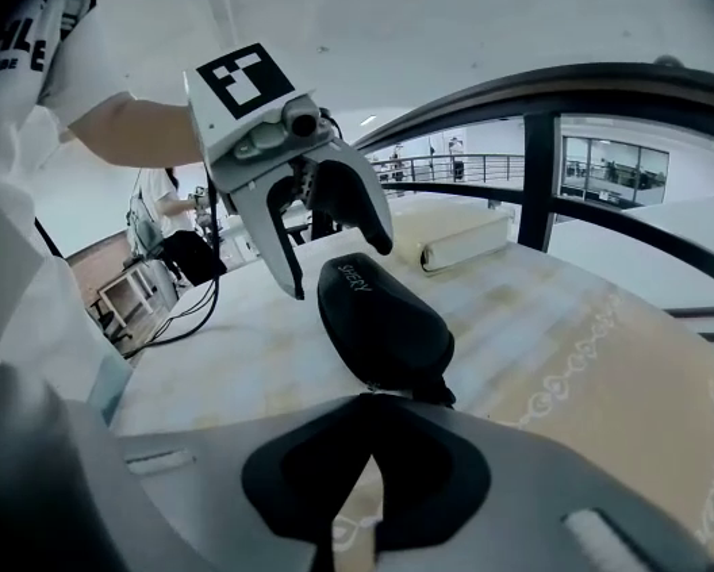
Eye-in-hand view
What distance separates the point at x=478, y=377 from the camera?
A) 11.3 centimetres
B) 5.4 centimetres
A
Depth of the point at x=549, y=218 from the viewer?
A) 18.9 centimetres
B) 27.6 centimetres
B
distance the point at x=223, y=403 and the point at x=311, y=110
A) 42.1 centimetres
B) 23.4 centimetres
B
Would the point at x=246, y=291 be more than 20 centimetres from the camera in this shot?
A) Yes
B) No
A
